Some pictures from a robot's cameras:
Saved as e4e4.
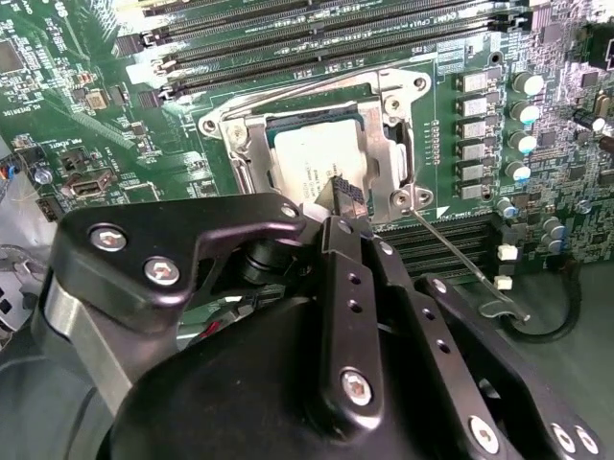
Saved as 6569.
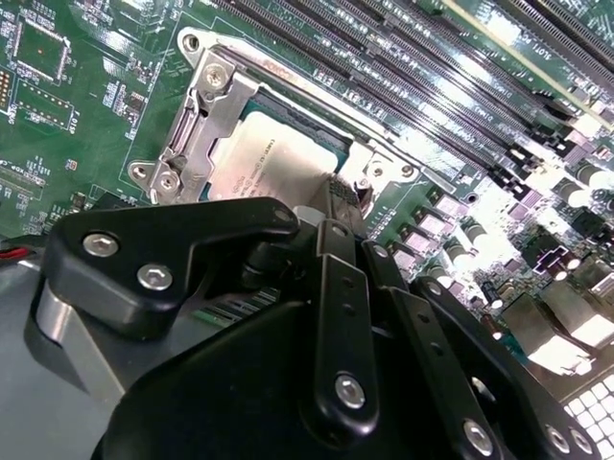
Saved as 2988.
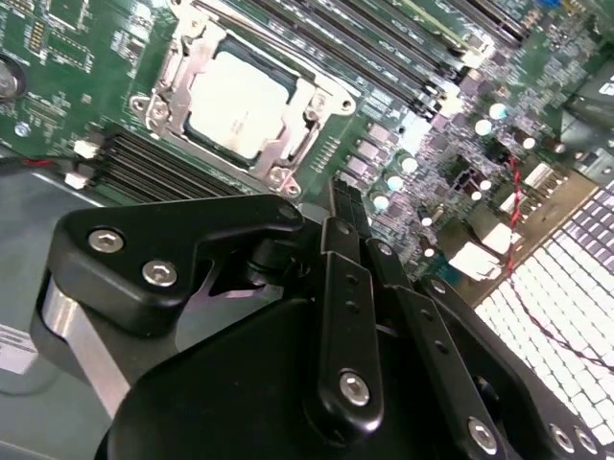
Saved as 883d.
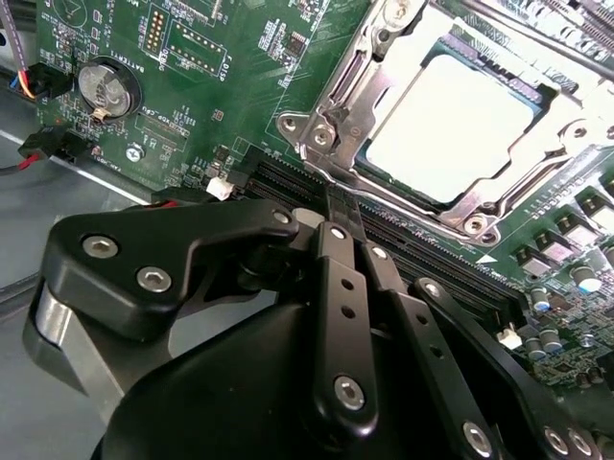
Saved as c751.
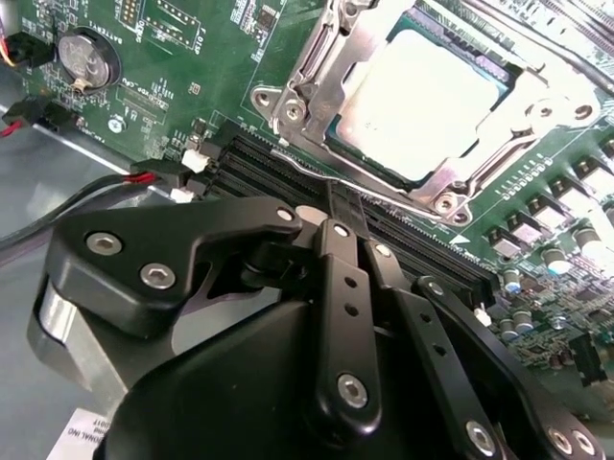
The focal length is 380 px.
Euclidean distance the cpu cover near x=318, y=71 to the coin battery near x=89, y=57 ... 8.7 centimeters
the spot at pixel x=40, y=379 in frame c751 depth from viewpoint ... 11.2 centimeters
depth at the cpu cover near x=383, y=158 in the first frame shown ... 16.2 centimeters
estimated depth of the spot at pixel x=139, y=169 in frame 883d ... 16.7 centimeters
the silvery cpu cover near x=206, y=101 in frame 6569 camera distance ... 13.6 centimeters
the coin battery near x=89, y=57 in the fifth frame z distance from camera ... 14.1 centimeters
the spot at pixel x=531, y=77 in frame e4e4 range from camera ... 15.3 centimeters
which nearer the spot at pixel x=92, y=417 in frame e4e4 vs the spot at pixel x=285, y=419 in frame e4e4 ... The spot at pixel x=285, y=419 in frame e4e4
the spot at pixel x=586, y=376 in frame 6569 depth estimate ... 16.9 centimeters
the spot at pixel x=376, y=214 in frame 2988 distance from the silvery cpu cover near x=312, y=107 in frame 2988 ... 7.4 centimeters
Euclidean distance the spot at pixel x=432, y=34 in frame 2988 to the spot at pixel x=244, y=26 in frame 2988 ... 8.8 centimeters
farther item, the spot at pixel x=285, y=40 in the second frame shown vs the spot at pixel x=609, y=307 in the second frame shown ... The spot at pixel x=609, y=307 in the second frame shown
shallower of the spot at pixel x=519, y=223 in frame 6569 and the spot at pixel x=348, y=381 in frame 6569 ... The spot at pixel x=348, y=381 in frame 6569
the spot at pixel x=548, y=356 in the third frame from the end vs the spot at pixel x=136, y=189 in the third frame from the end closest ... The spot at pixel x=548, y=356 in the third frame from the end
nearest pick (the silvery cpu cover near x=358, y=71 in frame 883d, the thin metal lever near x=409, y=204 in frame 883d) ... The silvery cpu cover
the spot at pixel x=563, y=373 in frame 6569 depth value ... 17.4 centimeters
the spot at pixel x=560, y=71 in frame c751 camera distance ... 11.5 centimeters
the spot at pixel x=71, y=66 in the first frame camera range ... 15.7 centimeters
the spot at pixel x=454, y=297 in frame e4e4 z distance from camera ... 11.6 centimeters
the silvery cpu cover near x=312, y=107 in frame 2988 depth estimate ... 19.2 centimeters
